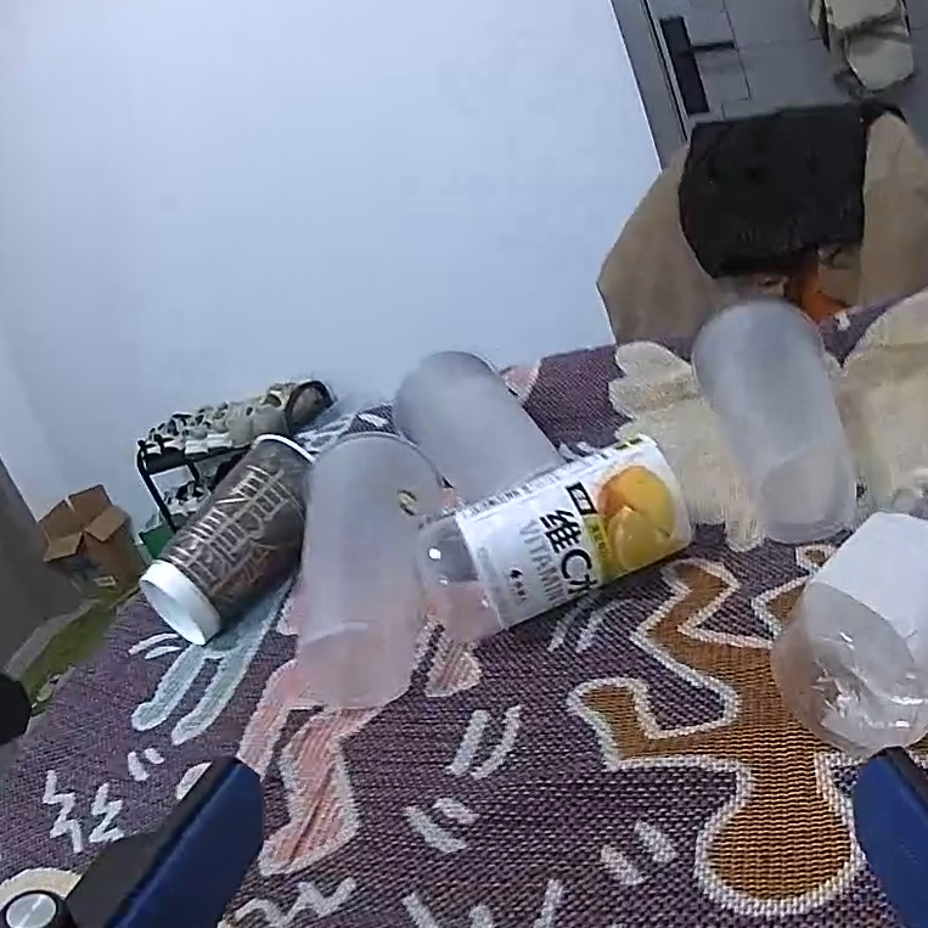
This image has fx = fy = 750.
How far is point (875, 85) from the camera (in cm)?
125.2
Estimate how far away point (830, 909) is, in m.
0.205
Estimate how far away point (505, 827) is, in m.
0.272
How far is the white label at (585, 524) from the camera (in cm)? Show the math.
Real size ≈ 10.4 cm
Opposite edges: (478, 572), (678, 483)
Apparent size = √((678 − 478)² + (572 − 483)²) = 219 px
Distance = focal length × real size ÷ apparent size = 750 × 10.4 ÷ 219 = 35.6 cm
